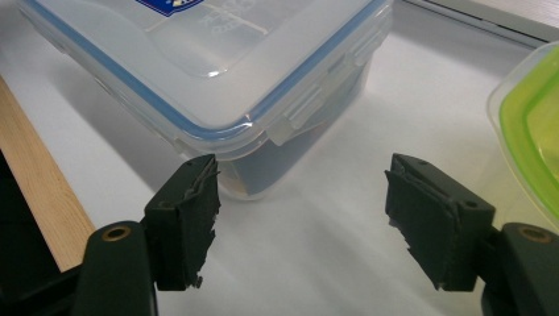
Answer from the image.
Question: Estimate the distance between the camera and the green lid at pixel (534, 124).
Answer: 16.4 centimeters

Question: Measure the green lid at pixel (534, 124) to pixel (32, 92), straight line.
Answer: 34.8 centimeters

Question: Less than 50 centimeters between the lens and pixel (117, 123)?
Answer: Yes

